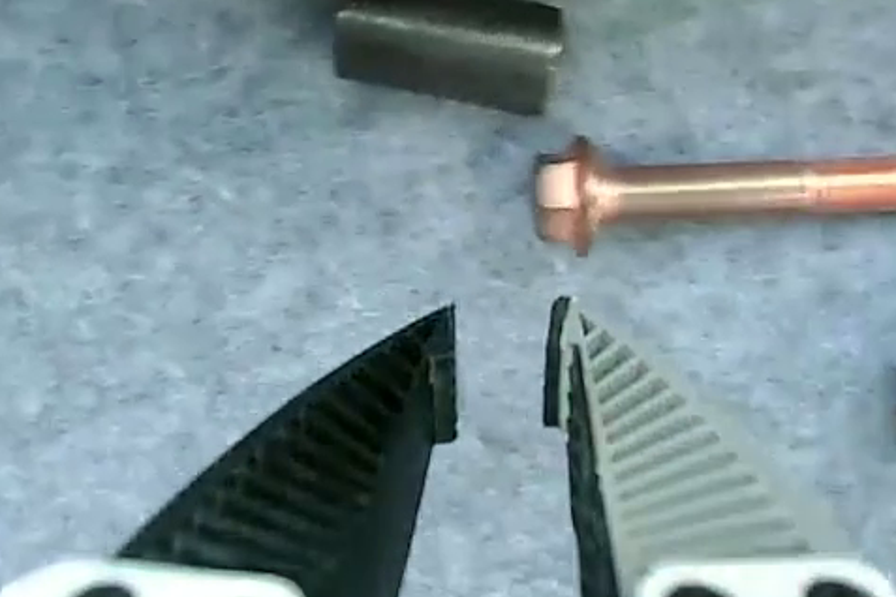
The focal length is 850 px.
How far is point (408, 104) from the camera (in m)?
0.147
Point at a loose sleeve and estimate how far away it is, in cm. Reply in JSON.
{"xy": [448, 61], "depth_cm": 13.0}
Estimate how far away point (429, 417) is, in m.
0.120
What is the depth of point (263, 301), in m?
0.162
